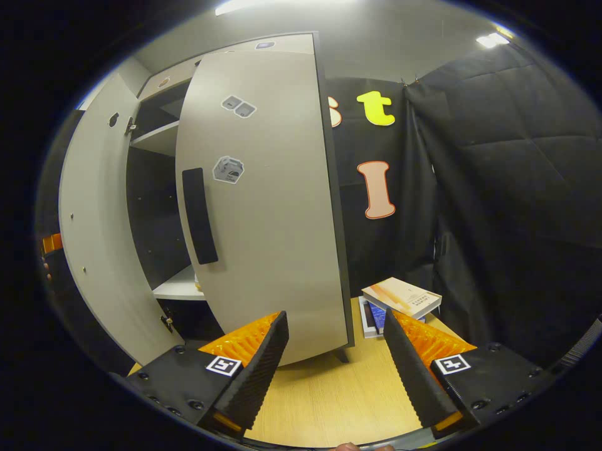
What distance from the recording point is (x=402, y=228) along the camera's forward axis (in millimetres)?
934

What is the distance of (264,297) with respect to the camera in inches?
13.32

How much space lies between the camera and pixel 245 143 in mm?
292

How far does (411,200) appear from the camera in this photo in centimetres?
90.0

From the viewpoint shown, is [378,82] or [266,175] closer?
[266,175]

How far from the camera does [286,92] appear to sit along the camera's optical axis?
293 millimetres

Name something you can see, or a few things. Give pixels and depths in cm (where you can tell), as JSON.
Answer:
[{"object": "wooden floor", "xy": [335, 401]}, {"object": "white shelf", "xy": [177, 289], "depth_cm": 41.9}]

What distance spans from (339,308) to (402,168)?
0.853 metres

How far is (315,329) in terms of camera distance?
1.238 ft

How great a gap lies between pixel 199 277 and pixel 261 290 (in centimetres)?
11.2

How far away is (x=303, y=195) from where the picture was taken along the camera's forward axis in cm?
33.1

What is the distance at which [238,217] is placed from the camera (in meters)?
0.309

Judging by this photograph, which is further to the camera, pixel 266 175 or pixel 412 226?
pixel 412 226

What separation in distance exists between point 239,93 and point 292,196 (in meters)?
0.243

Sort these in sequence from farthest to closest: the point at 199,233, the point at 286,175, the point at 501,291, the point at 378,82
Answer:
the point at 378,82
the point at 501,291
the point at 286,175
the point at 199,233

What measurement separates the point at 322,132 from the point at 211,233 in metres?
0.267

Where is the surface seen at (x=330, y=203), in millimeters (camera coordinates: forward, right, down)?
(344, 51, -44)

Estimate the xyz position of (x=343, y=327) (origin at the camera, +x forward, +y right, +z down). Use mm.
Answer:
(394, 87, 265)
